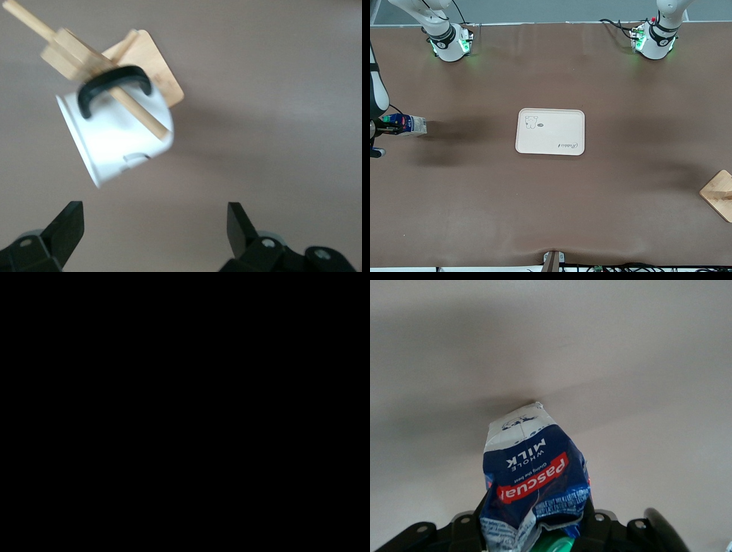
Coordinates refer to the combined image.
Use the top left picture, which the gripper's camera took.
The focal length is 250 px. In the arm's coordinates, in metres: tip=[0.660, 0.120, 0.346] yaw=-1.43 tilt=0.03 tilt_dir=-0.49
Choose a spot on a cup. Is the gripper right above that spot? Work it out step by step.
Cup: pixel (119, 136)
Spot straight below the gripper: (163, 142)
Gap right in the picture ≈ -0.034 m
Gap up in the picture ≈ 0.048 m
Picture right, in the arm's axes = (cos(yaw), sin(yaw)) = (cos(-1.43), sin(-1.43)) = (0.140, -0.990)
Picture up, in the arm's axes = (-sin(yaw), cos(yaw)) = (0.990, 0.140)
Move = gap right × picture right + gap up × picture up = -0.034 × (0.140, -0.990) + 0.048 × (0.990, 0.140) = (0.043, 0.040) m
Goal = tip + move = (0.660, 0.120) + (0.043, 0.040) = (0.703, 0.160) m
Distance to move = √(0.043² + 0.040²) = 0.059 m
Lined up (within 0.02 m)? 0.059 ≥ 0.02, so no
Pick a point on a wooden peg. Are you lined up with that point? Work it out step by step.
Wooden peg: pixel (137, 110)
Spot straight below the gripper: (163, 142)
Gap right in the picture ≈ -0.014 m
Gap up in the picture ≈ 0.071 m
Picture right, in the arm's axes = (cos(yaw), sin(yaw)) = (cos(-1.43), sin(-1.43)) = (0.140, -0.990)
Picture up, in the arm's axes = (-sin(yaw), cos(yaw)) = (0.990, 0.140)
Move = gap right × picture right + gap up × picture up = -0.014 × (0.140, -0.990) + 0.071 × (0.990, 0.140) = (0.068, 0.024) m
Goal = tip + move = (0.660, 0.120) + (0.068, 0.024) = (0.728, 0.144) m
Distance to move = √(0.068² + 0.024²) = 0.072 m
Lined up (within 0.02 m)? 0.072 ≥ 0.02, so no
